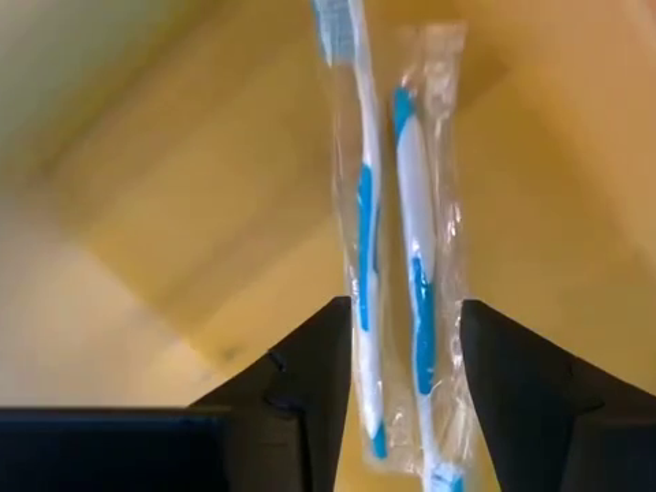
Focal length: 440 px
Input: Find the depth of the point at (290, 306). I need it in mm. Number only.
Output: 179
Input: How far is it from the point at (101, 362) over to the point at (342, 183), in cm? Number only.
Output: 12.0
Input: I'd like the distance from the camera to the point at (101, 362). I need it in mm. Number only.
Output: 185
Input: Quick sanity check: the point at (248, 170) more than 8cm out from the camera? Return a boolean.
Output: True
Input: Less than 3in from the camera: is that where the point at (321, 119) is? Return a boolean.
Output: False
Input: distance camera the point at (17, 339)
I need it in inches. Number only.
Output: 7.3
